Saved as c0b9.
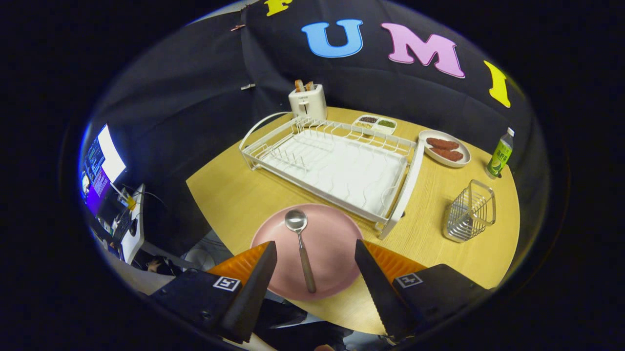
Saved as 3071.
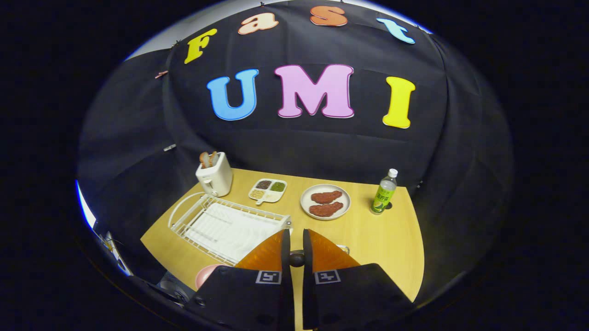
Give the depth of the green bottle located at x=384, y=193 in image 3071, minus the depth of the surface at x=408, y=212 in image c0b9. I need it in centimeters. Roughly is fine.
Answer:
17 cm
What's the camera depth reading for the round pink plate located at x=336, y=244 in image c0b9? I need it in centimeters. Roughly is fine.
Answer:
24 cm
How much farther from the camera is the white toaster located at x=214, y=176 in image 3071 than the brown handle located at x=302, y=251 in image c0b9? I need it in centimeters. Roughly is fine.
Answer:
33 cm
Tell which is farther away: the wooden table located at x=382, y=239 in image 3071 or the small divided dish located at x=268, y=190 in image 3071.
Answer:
the small divided dish
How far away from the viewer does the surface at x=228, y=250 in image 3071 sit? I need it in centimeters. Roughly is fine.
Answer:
39 cm
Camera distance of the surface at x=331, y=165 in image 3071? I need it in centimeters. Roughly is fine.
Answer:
79 cm
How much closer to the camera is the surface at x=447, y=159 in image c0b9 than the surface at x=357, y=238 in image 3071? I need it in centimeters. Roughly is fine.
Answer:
10 cm
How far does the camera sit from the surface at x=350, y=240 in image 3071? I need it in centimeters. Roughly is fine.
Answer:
43 cm
